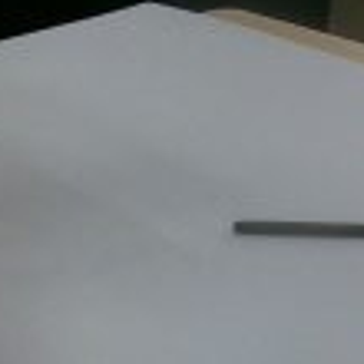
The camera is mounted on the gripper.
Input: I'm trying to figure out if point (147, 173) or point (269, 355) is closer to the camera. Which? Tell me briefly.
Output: Looks like point (269, 355).
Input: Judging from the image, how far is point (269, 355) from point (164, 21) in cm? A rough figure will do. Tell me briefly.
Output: Roughly 44 centimetres.
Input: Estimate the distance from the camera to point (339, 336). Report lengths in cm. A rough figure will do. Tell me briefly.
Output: Looks like 28 centimetres.
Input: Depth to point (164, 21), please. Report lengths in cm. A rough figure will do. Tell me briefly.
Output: 66 centimetres.
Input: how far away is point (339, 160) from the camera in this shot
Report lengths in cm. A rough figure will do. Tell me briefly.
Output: Close to 41 centimetres.
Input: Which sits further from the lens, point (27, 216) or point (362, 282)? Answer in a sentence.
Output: Point (27, 216) is further.
